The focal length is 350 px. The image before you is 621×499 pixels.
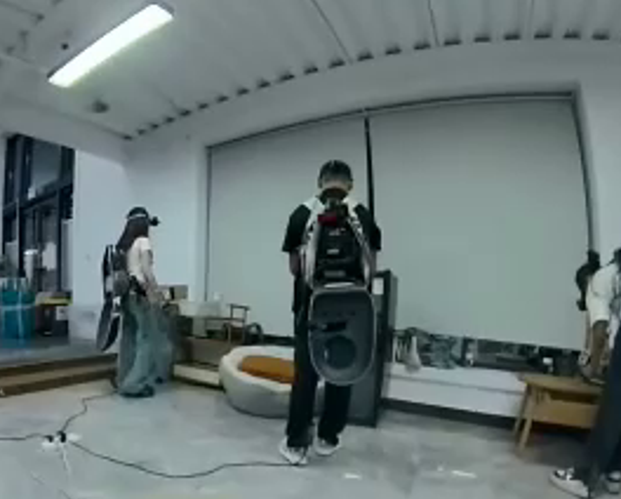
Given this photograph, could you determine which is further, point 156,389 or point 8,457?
point 156,389

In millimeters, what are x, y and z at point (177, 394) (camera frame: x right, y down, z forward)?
(-1170, 1309, 2906)

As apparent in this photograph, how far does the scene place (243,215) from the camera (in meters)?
4.176

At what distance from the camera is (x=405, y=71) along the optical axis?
11.454ft

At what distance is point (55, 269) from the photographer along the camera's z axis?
595.9 centimetres

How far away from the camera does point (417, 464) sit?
6.261ft

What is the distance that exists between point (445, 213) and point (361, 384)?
1.756 meters

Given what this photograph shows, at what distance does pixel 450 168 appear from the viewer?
3494 mm

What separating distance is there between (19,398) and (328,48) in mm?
4208

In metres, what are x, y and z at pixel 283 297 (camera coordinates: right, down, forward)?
(-0.276, 0.507, 3.875)

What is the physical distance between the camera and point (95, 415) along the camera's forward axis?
2.057m

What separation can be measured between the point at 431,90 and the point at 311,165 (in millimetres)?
1356

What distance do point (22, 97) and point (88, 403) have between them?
3.382 metres

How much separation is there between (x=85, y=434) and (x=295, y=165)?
10.951ft

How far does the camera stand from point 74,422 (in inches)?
72.72

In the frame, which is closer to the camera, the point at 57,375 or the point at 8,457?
the point at 8,457

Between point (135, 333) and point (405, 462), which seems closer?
point (405, 462)

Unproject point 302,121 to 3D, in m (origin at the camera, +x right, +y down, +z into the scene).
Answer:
(-0.044, -1.360, 3.988)

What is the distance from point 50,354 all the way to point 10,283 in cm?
210.8

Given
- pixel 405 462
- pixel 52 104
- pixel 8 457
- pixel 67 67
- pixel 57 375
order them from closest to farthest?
1. pixel 8 457
2. pixel 405 462
3. pixel 67 67
4. pixel 57 375
5. pixel 52 104

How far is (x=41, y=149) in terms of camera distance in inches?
263.17

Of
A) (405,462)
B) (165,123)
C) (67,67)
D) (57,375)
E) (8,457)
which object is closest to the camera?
(8,457)

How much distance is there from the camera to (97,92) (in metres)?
3.431
